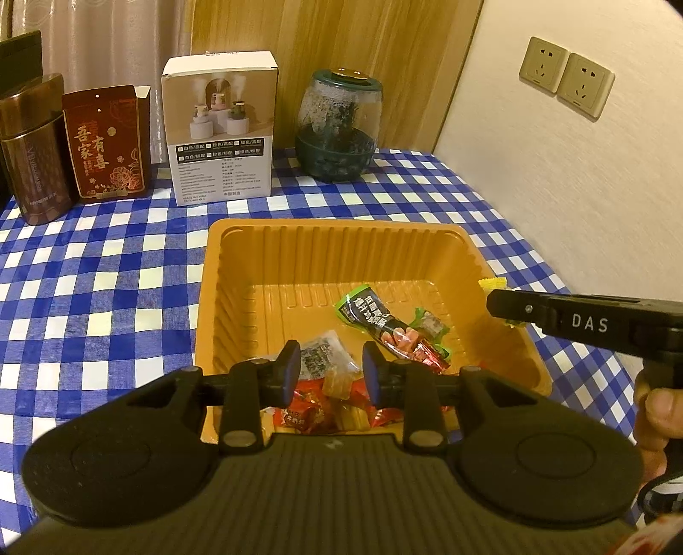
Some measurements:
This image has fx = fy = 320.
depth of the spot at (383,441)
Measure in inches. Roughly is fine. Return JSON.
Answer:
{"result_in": 2}
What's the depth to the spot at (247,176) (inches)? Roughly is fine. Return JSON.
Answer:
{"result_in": 15}
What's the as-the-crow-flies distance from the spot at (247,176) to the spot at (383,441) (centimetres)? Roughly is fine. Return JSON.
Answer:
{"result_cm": 39}
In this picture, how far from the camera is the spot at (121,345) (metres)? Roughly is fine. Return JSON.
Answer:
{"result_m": 0.24}
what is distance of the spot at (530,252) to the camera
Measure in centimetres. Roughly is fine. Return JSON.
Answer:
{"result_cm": 45}
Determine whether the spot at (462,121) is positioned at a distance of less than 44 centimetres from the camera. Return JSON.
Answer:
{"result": false}
